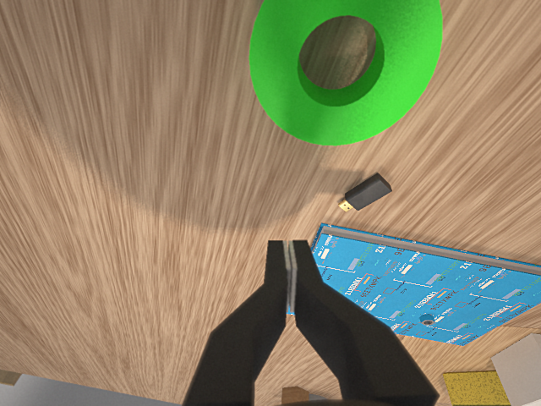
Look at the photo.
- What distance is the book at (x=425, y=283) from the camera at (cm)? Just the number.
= 20.8
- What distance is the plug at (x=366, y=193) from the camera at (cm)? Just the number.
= 16.0
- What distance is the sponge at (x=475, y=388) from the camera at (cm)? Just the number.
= 32.4
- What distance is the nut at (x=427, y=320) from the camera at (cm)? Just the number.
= 23.4
